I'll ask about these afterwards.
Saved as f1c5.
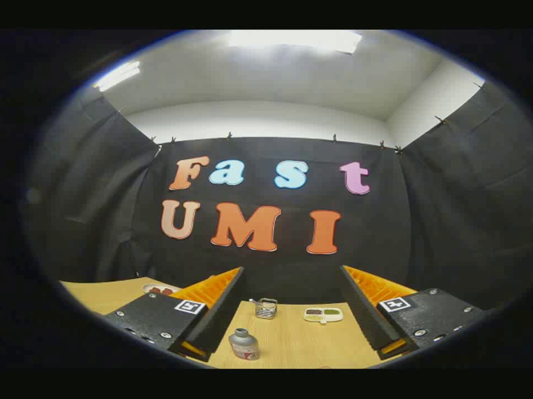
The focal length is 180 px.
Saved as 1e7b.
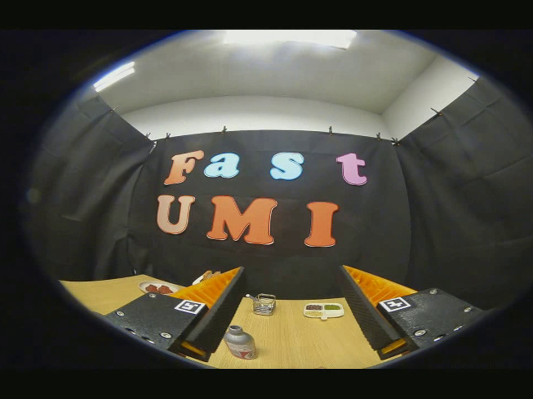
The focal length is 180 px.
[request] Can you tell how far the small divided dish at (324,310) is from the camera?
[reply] Approximately 25.6 in.
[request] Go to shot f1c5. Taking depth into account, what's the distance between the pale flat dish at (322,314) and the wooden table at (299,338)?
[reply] ~9.0 in
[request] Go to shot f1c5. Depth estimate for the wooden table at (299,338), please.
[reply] Roughly 19.5 in from the viewpoint.
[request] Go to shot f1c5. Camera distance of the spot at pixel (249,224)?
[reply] Depth: 38.5 in.
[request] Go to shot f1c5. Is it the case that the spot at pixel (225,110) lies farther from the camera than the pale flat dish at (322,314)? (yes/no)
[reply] Yes.
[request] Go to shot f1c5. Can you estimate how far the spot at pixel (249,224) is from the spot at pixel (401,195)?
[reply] Roughly 37.8 in in a straight line.
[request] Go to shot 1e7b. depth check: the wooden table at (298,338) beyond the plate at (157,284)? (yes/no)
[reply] No.
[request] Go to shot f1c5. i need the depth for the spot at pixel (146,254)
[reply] The depth is 37.2 in.
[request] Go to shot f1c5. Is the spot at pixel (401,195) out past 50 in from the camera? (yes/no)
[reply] No.
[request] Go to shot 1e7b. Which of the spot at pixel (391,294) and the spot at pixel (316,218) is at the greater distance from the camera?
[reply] The more distant is the spot at pixel (316,218).
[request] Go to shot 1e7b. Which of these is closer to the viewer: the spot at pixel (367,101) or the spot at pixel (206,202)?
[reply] The spot at pixel (206,202) sits closer.
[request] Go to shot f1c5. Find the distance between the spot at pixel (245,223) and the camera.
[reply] Roughly 38.6 in from the viewpoint.
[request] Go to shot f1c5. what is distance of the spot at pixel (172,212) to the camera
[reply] That's 41.4 in.
